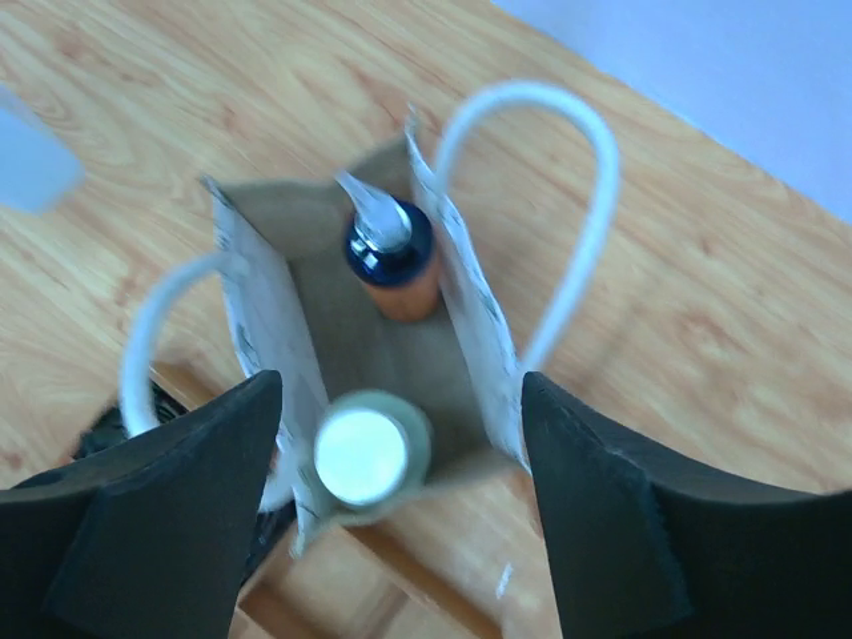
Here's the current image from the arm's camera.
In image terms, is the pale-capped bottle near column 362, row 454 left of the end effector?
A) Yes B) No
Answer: A
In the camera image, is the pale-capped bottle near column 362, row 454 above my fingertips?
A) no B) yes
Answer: A
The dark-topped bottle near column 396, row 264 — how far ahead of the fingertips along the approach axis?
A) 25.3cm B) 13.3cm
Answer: B
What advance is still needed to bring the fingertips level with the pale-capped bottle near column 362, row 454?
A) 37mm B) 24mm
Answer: A
